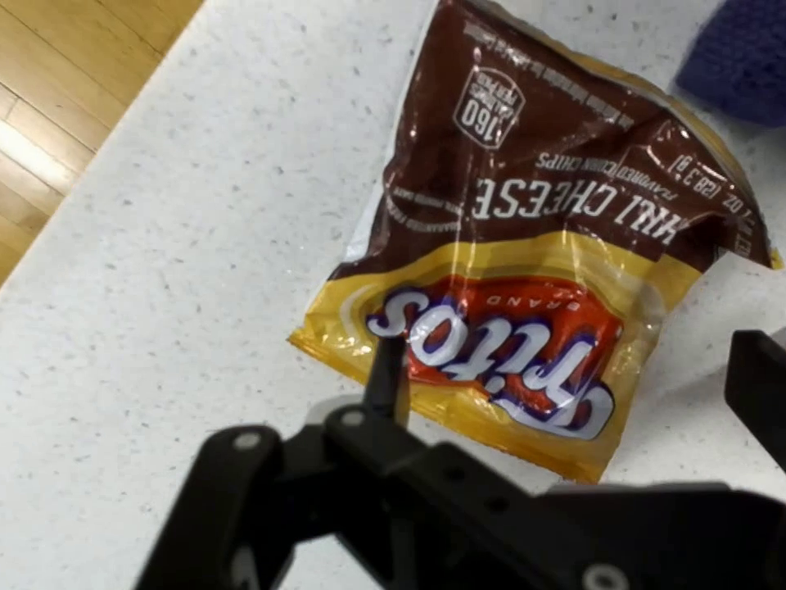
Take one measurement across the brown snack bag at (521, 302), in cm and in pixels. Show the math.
True span ≈ 12.5 cm
Edge pixels: (457, 429), (635, 77)
Span in pixels = sqrt((635 - 457)^2 + (429 - 77)^2) = 394 px
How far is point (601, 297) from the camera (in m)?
0.180
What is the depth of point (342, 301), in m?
0.188
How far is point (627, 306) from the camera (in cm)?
18.2
